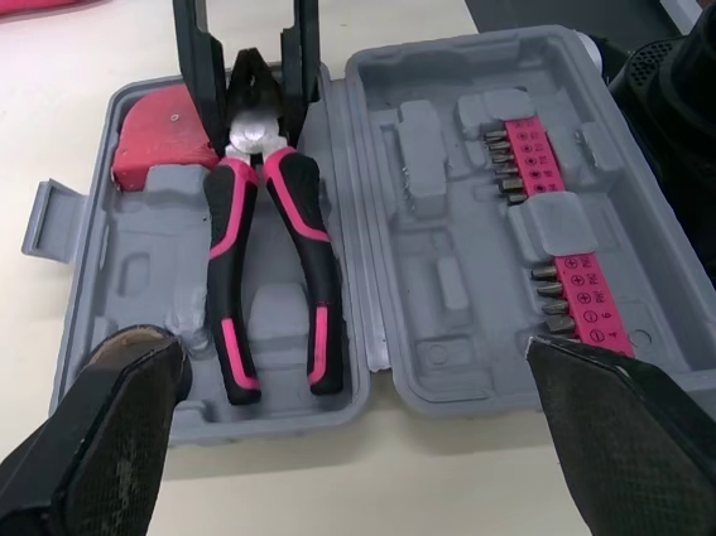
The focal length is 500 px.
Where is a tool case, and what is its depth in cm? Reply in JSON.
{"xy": [442, 305], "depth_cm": 19.5}
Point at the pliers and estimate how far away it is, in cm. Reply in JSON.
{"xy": [256, 139], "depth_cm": 20.8}
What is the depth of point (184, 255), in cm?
22.0
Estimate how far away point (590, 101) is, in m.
0.226
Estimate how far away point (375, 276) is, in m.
0.198
